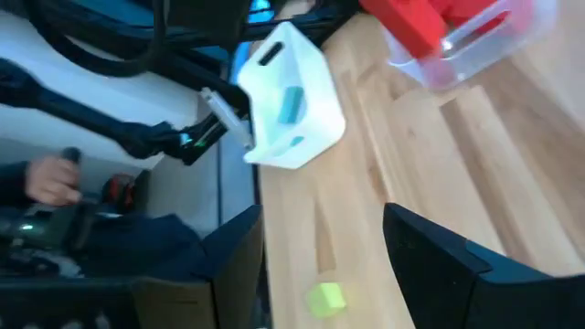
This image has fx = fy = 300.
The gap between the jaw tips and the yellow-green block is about 0.262 m.
